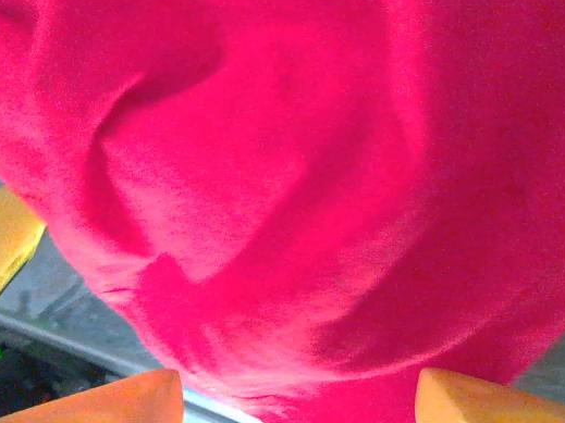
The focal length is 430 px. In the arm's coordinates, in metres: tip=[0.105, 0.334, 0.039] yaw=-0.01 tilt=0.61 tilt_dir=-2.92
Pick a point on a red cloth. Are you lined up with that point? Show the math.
Red cloth: pixel (334, 183)
Going straight down, the gripper lands at: (316, 365)
Error right in the picture ~ -0.004 m
Error up in the picture ~ 0.041 m
Picture right, in the arm's axes = (cos(yaw), sin(yaw)) = (cos(-0.01), sin(-0.01)) = (1.000, -0.010)
Picture up, in the arm's axes = (-sin(yaw), cos(yaw)) = (0.010, 1.000)
Move = error right * picture right + error up * picture up = -0.004 * (1.000, -0.010) + 0.041 * (0.010, 1.000) = (-0.004, 0.041) m
Target = tip + move = (0.105, 0.334) + (-0.004, 0.041) = (0.101, 0.375) m
Length of the move = sqrt((-0.004)**2 + 0.041**2) = 0.041 m
Lined up (within 0.02 m)? 0.041 >= 0.02, so no
